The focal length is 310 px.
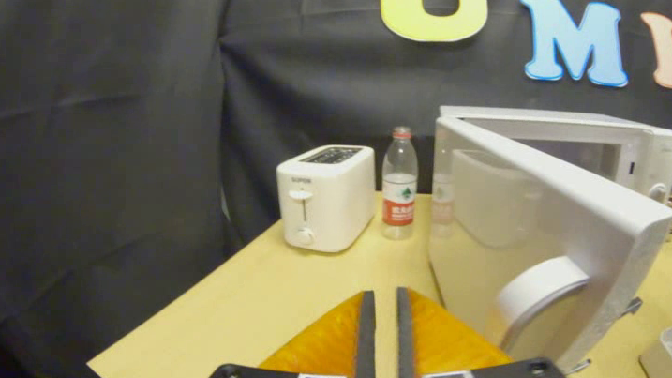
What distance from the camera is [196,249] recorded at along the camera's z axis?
0.818 meters

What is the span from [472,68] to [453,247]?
0.611 m

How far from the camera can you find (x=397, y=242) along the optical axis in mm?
568

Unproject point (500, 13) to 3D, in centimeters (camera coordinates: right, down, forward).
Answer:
(44.3, -54.6, 59.8)

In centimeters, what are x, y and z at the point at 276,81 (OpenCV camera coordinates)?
(-17.8, -34.2, 79.5)

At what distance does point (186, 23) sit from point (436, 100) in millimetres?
750

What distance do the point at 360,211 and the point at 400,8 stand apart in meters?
0.624

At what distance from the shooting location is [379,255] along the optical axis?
52.8 centimetres

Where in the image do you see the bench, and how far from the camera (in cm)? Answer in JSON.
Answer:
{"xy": [248, 302], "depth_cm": 40.8}

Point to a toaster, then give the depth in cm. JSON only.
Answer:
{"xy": [326, 197], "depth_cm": 49.4}

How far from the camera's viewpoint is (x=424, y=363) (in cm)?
8.1

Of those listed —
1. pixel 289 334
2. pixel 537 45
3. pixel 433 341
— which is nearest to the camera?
pixel 433 341

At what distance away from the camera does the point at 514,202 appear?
164 millimetres

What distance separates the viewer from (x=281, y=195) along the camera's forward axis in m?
0.529

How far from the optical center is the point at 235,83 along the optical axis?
2.697 feet

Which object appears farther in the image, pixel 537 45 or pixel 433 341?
pixel 537 45

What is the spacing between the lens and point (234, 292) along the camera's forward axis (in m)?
0.431

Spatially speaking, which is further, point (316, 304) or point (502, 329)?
point (316, 304)

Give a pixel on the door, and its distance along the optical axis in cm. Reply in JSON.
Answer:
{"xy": [541, 227], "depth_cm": 13.0}

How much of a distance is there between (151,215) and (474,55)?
3.212 ft
